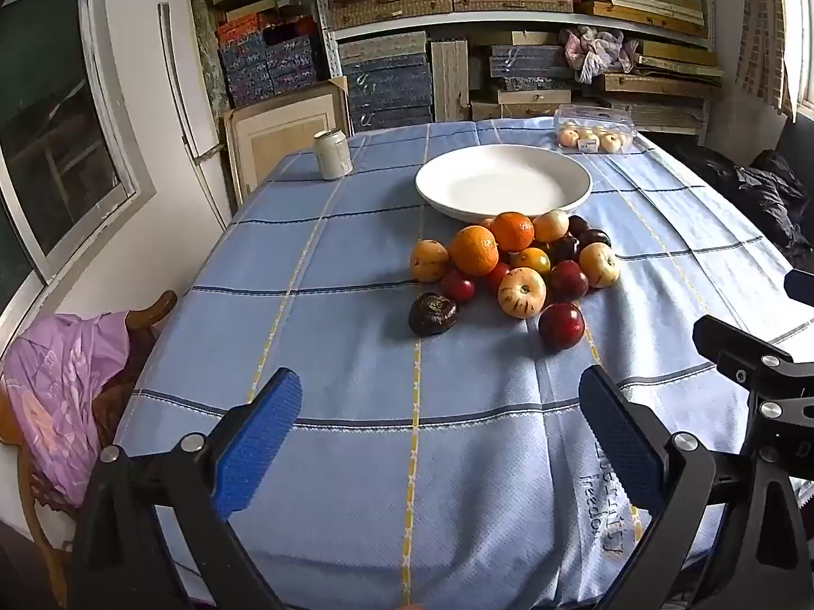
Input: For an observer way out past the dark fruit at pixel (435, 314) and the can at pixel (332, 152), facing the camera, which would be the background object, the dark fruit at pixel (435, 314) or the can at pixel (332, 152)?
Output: The dark fruit
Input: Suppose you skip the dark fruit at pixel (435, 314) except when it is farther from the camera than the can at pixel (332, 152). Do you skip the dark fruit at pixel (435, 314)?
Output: Yes
